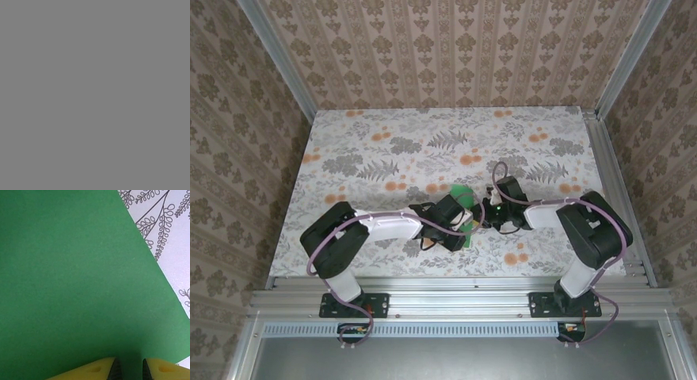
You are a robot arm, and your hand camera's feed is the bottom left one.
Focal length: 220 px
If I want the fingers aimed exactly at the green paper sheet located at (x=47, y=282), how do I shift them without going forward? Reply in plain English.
The move is 0.032 m left and 0.038 m up.
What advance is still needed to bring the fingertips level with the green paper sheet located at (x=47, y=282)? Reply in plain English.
0.005 m ahead.
